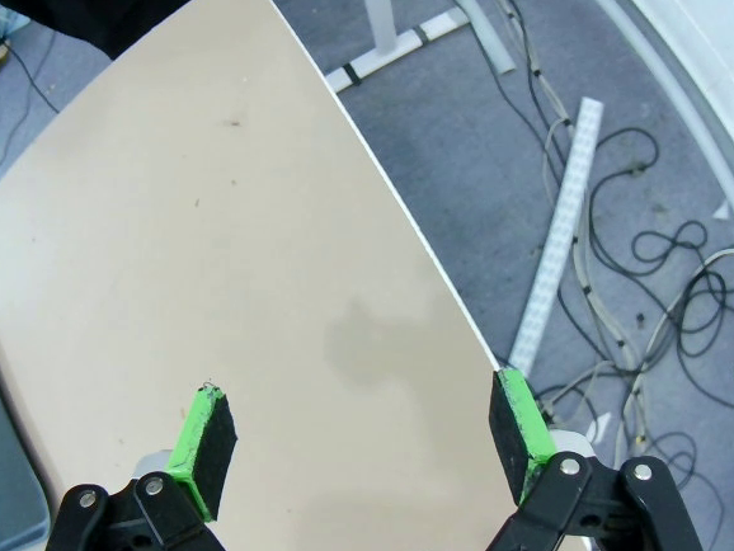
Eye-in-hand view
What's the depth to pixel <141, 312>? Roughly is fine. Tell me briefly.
It's roughly 14 inches from the lens.
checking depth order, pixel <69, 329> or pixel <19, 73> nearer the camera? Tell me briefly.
Pretty sure it's pixel <69, 329>.
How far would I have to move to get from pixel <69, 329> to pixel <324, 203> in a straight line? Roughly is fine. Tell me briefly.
I get 10 inches.
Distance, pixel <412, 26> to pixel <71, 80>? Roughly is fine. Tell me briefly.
Straight line: 49 inches.
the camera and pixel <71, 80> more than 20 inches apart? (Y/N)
Y
